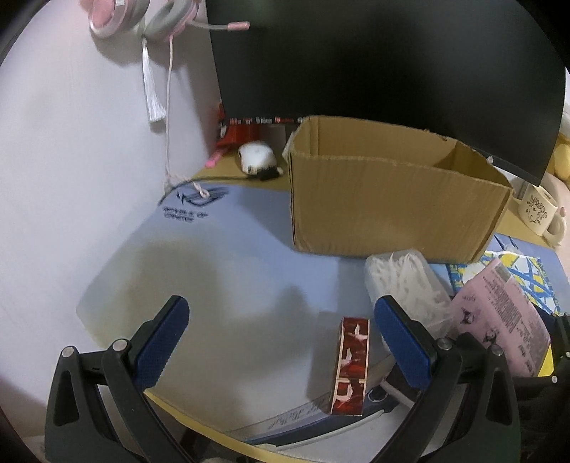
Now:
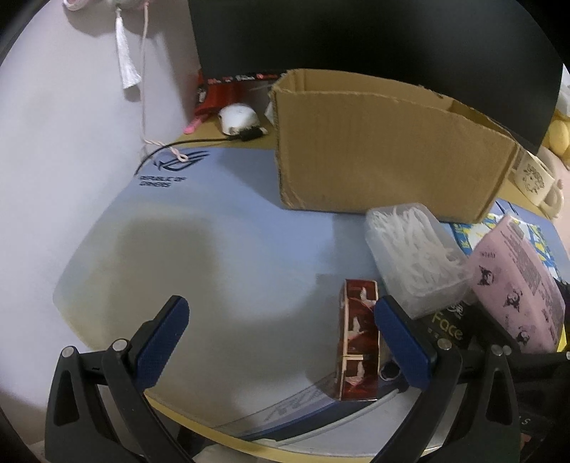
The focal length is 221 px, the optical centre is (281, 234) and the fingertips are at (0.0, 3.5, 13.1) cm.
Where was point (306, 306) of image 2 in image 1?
[308, 337]
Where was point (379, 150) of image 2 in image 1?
[379, 205]
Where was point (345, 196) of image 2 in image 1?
[349, 243]
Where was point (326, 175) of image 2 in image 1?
[332, 226]
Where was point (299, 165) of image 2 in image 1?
[309, 217]
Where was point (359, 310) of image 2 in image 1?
[352, 343]
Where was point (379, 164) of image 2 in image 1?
[379, 217]
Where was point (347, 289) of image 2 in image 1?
[344, 325]
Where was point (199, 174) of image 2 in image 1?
[220, 212]
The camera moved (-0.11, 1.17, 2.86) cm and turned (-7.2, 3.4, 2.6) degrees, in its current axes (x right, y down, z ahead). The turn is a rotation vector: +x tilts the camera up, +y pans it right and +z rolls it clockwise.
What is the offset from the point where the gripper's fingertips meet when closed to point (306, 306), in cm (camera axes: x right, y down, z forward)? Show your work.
In image 1: (308, 337)
Lens distortion: small
Without the rotation = (308, 337) rotated by (7.2, -3.4, -2.6) degrees = (298, 303)
Shift in x = 298 − 306 = -8 px, too small to triangulate
Estimated depth ≈ 14.1 cm
Right of the camera ≈ 1.6 cm
Down from the camera ≈ 4.8 cm
From the fingertips = (right, down, depth) − fingertips = (1.6, 4.8, 14.1) − (0.0, 3.5, 13.1) = (1.6, 1.3, 1.0) cm
Between the fingers? maybe
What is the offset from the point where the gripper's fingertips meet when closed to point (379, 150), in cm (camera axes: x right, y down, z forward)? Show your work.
In image 1: (379, 205)
Lens distortion: too large to triangulate
Estimated depth ≈ 13.4 cm
Right of the camera ≈ 6.8 cm
Down from the camera ≈ -5.8 cm
From the fingertips = (right, down, depth) − fingertips = (6.8, -5.8, 13.4) − (0.0, 3.5, 13.1) = (6.8, -9.3, 0.3) cm
Between the fingers? no
